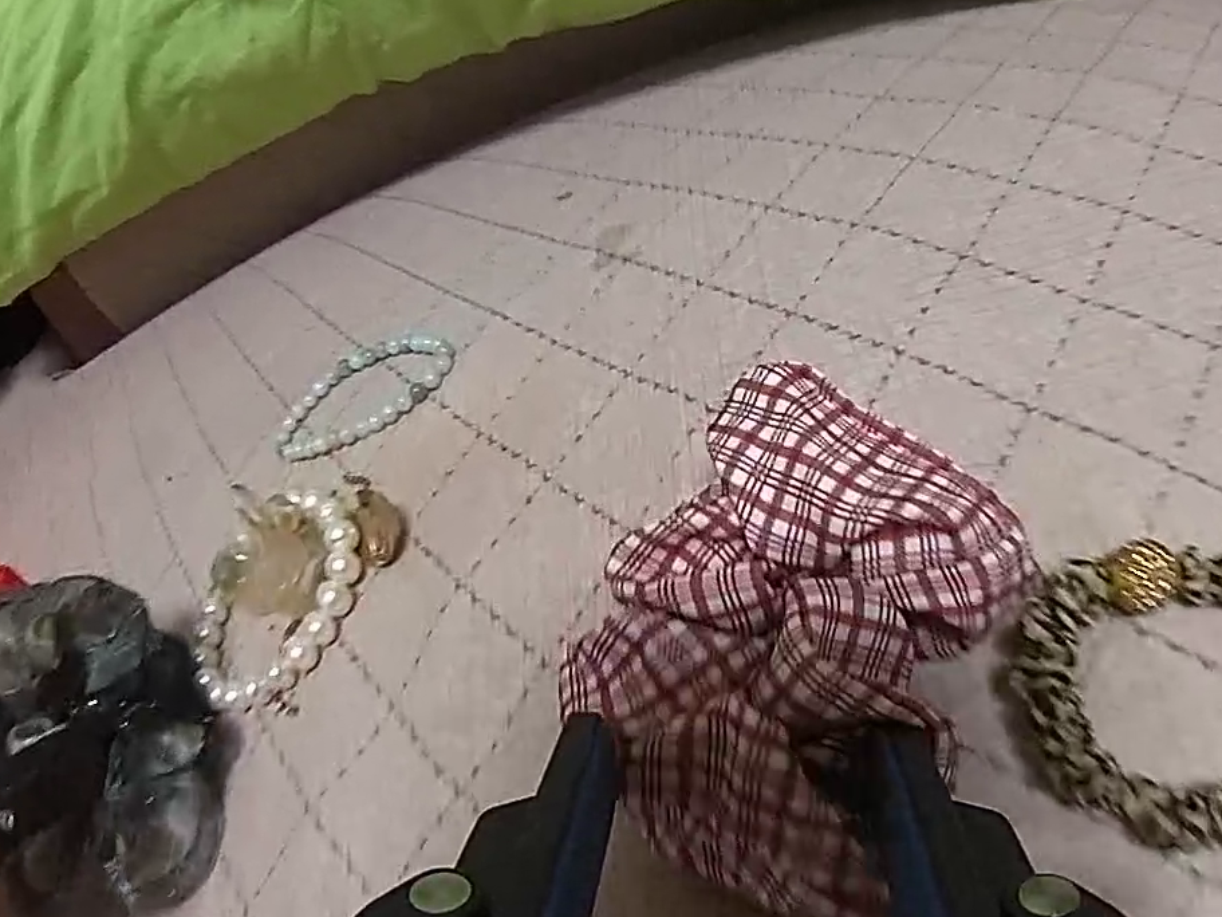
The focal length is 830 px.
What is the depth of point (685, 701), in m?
0.12
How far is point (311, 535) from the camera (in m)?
0.21
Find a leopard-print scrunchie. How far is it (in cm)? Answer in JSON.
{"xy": [1189, 700], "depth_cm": 12.4}
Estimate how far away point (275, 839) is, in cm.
17.1
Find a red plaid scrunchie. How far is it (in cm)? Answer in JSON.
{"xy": [807, 593], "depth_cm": 12.7}
